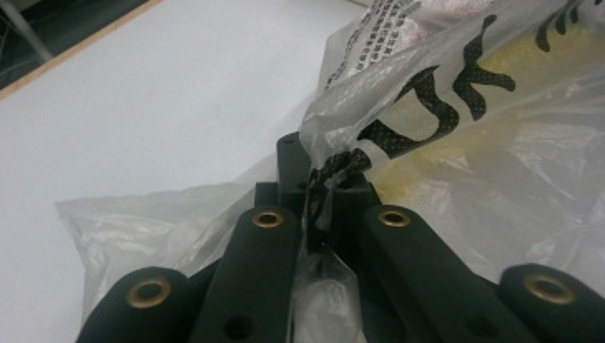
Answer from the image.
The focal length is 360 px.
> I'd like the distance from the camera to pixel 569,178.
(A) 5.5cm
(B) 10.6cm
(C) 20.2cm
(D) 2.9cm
(C) 20.2cm
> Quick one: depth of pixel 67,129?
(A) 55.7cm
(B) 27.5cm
(B) 27.5cm
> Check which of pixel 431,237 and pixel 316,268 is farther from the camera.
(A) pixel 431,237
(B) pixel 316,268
(B) pixel 316,268
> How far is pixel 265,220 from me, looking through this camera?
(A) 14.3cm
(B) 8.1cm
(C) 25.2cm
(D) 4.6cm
(B) 8.1cm
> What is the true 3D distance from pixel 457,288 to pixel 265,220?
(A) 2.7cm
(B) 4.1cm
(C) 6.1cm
(B) 4.1cm
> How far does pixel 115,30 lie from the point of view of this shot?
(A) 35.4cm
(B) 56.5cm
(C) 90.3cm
(A) 35.4cm
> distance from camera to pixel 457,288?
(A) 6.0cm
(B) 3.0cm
(A) 6.0cm
